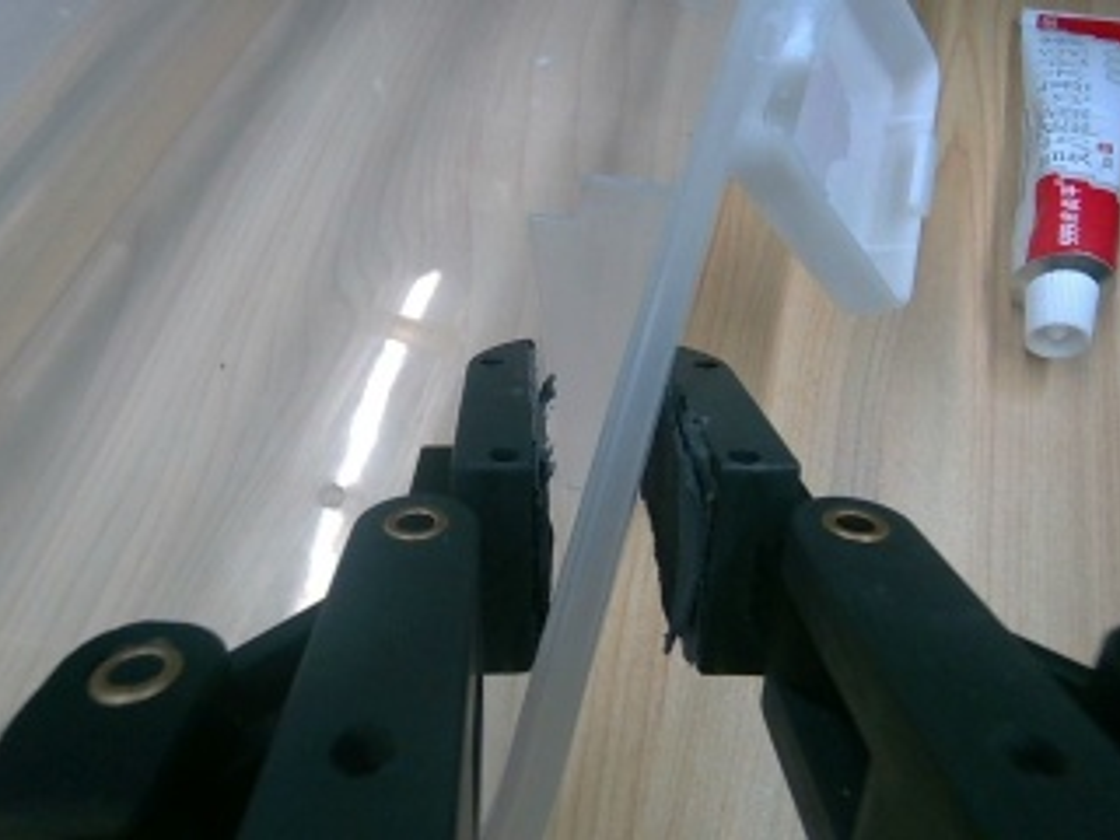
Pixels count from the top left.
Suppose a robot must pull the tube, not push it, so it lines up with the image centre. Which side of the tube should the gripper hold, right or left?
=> left
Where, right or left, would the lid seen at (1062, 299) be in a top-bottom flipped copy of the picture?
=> right
